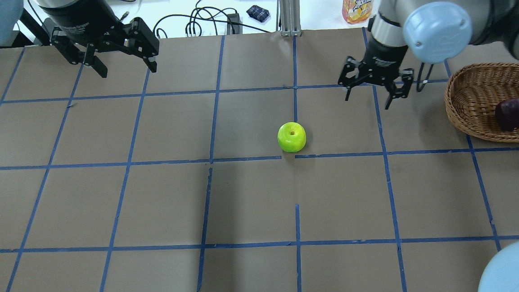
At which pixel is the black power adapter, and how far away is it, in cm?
(234, 23), 117.9 cm
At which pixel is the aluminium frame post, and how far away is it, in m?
(290, 24), 1.023 m
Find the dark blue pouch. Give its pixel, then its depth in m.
(260, 14), 1.210 m
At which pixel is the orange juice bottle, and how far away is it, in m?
(354, 11), 1.152 m
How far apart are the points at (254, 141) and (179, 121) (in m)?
0.245
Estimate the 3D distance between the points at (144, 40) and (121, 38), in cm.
3.4
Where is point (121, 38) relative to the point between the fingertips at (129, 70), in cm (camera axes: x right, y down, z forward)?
3.0, -2.6, -8.5
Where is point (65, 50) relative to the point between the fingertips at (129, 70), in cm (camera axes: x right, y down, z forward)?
-6.5, -1.0, -7.3
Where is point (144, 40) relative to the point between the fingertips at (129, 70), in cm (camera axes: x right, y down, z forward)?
6.4, -2.4, -7.9
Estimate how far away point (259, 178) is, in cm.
86.6
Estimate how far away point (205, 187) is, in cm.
86.2
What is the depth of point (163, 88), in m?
1.009
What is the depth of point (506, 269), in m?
0.222
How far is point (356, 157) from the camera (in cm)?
87.4
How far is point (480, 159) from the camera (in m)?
0.853
